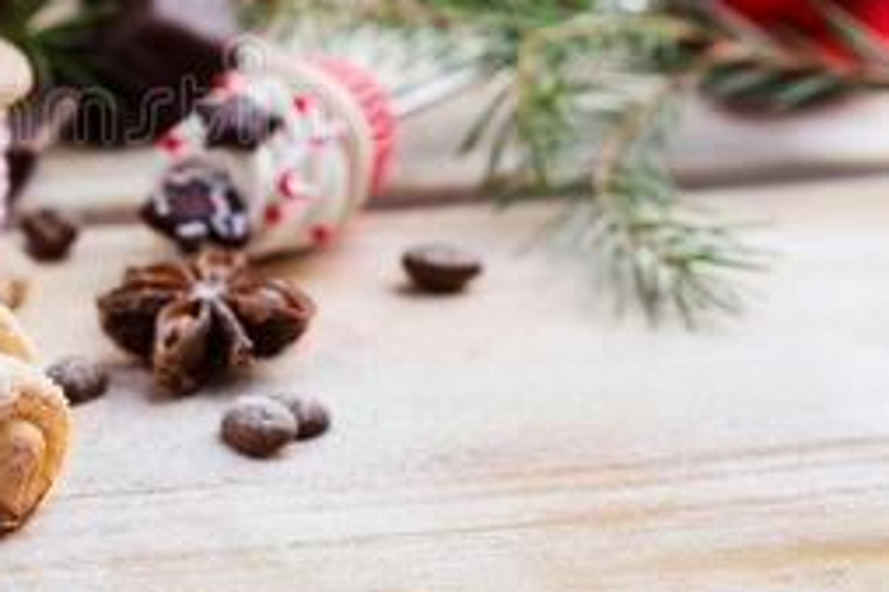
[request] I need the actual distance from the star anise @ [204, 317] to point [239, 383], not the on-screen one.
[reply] approx. 0.4 inches
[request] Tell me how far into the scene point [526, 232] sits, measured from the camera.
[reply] approx. 23.4 inches
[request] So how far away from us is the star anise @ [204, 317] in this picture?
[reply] approx. 21.4 inches
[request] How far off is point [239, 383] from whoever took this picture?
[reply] approx. 21.5 inches
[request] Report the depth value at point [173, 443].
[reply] approx. 20.8 inches
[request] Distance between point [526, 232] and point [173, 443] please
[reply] approx. 3.5 inches
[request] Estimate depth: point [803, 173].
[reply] approx. 24.4 inches
